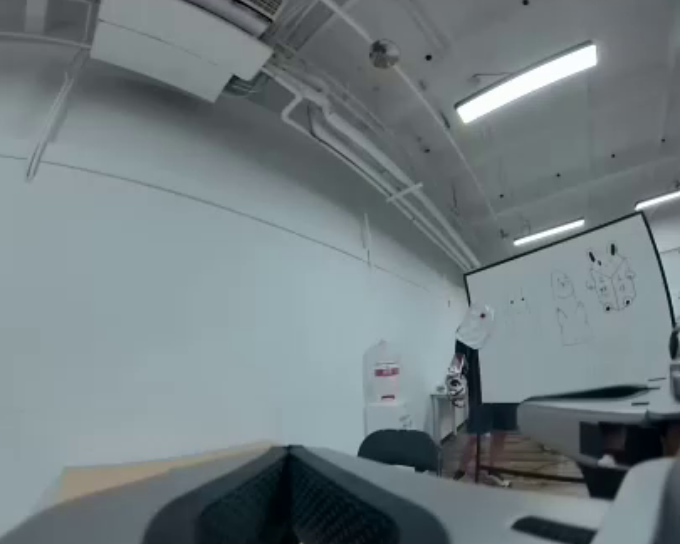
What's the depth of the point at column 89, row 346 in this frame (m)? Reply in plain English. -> The depth at the point at column 89, row 346 is 0.674 m.
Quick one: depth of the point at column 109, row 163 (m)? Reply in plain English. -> The z-distance from the camera to the point at column 109, row 163 is 0.972 m.
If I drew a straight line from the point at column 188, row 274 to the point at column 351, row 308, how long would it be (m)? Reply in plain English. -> Going straight from the point at column 188, row 274 to the point at column 351, row 308 covers 1.320 m.
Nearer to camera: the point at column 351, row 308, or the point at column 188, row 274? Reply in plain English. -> Checking the point at column 351, row 308 against the point at column 188, row 274, the one with less depth is the point at column 188, row 274.
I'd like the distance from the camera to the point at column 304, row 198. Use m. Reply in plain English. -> The estimated depth of the point at column 304, row 198 from the camera is 2.090 m.
